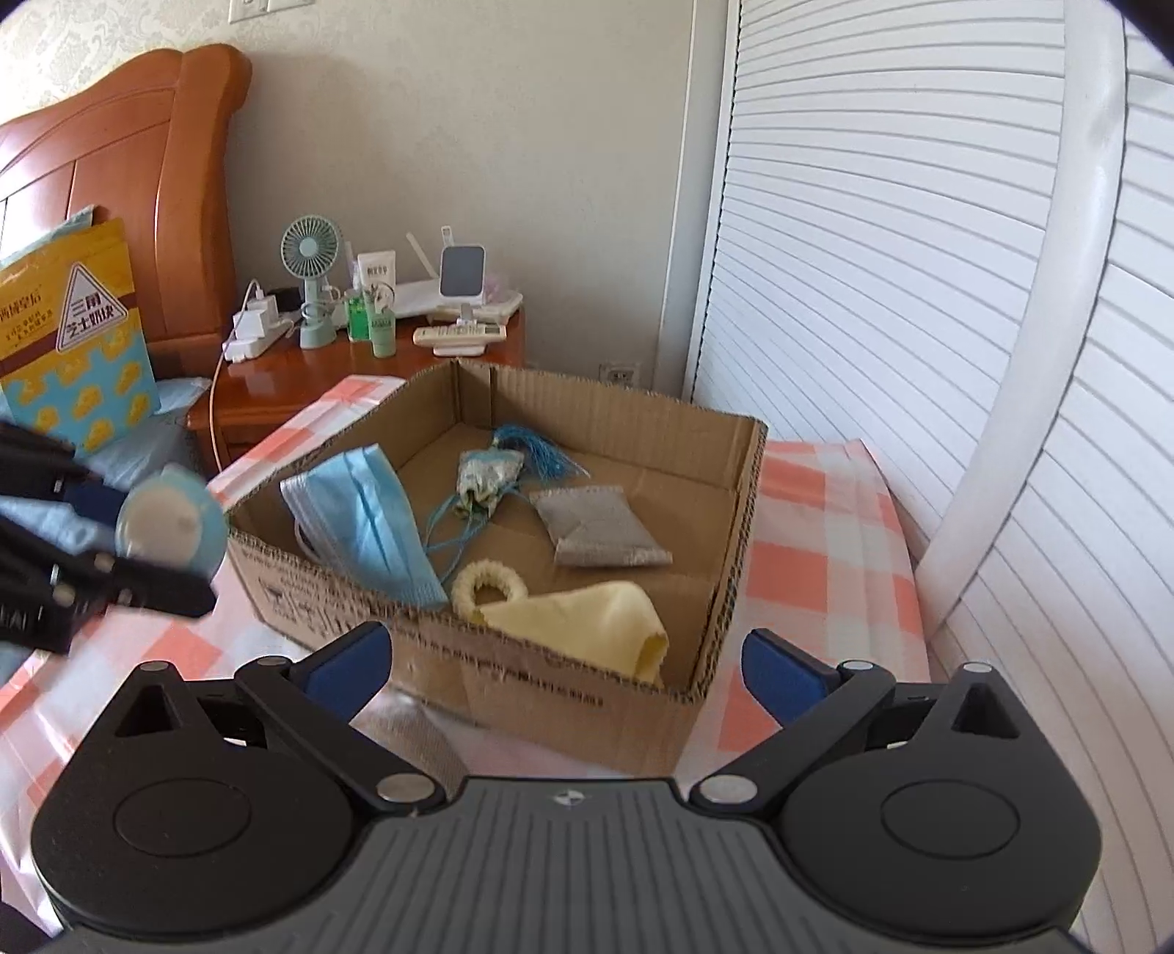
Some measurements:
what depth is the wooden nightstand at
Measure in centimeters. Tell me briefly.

About 65.0 cm from the camera.

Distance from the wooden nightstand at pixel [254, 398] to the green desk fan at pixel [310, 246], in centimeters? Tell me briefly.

About 26.3 cm, straight-line.

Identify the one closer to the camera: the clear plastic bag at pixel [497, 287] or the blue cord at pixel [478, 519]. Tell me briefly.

The blue cord is closest.

